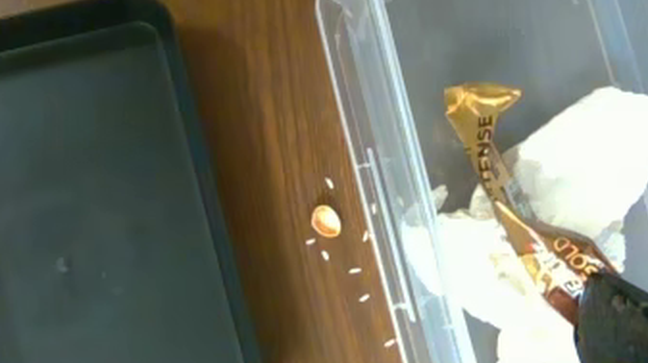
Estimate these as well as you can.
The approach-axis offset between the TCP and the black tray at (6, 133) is 23.5 centimetres.
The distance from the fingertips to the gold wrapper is 29.0 centimetres.
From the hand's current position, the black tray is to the left.
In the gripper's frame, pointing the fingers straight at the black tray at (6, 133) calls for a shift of 15.5 centimetres left and 10.5 centimetres down.
